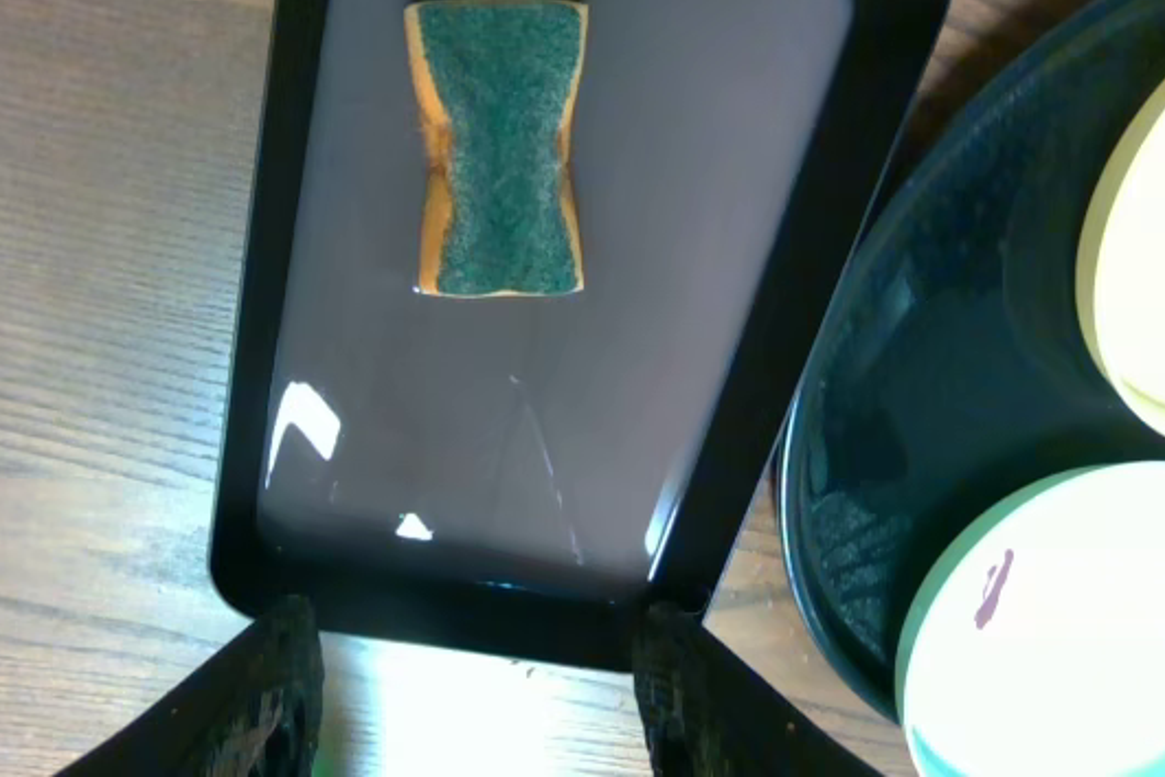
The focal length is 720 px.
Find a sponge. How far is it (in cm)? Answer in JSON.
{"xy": [496, 44], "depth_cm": 20.8}
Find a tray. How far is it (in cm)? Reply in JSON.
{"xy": [733, 132], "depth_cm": 24.9}
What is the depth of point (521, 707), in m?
0.336
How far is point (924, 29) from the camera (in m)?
0.210
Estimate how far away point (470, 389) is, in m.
0.275
